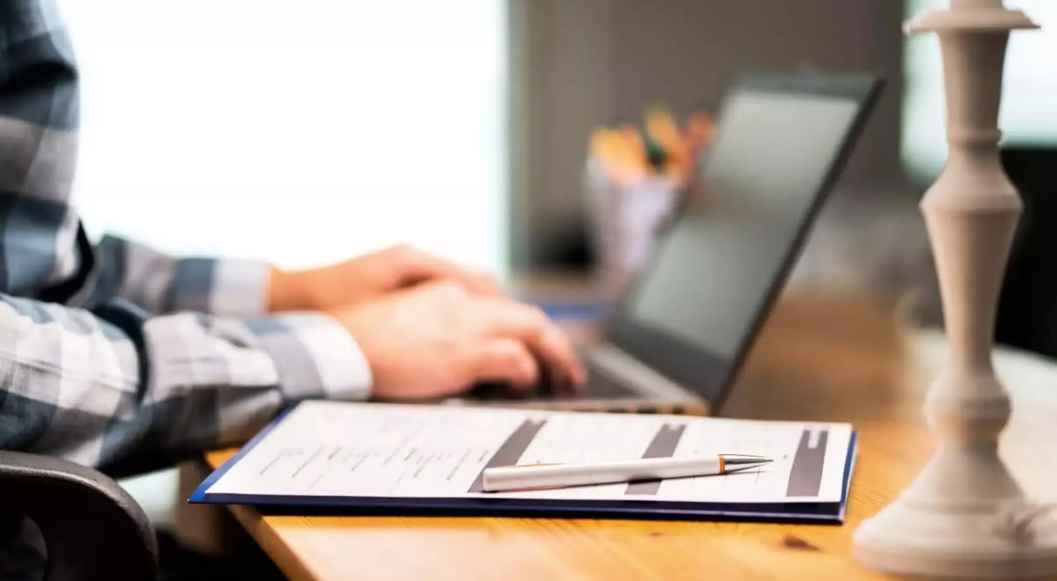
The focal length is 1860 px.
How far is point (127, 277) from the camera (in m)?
1.174
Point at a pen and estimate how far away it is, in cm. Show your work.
Position in the image: (613, 471)
Endpoints: (482, 479), (770, 461)
Size in the image = √((770 - 482)² + (479 - 461)²) = 289 px
True size ≈ 13.2 cm
Distance = focal length · true size / size in the image = 1860 · 13.2 / 289 = 85.0 cm
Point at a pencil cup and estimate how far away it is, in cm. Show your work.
Position in the image: (625, 224)
Endpoints: (606, 301), (635, 180)
Size in the image = √((635 - 606)² + (301 - 180)²) = 124 px
True size ≈ 10.5 cm
Distance = focal length · true size / size in the image = 1860 · 10.5 / 124 = 157.5 cm
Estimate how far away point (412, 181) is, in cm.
207.0
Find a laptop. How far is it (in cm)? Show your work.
Position in the image: (726, 244)
Endpoints: (590, 406), (840, 76)
Size in the image = √((840 - 590)² + (406 - 76)²) = 414 px
True size ≈ 25.9 cm
Distance = focal length · true size / size in the image = 1860 · 25.9 / 414 = 116.4 cm
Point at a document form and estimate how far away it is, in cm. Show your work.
Position in the image: (527, 439)
Endpoints: (242, 454), (844, 460)
Size in the image = √((844 - 242)² + (460 - 454)²) = 602 px
True size ≈ 29.3 cm
Distance = focal length · true size / size in the image = 1860 · 29.3 / 602 = 90.5 cm
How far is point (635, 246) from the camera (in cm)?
156.3
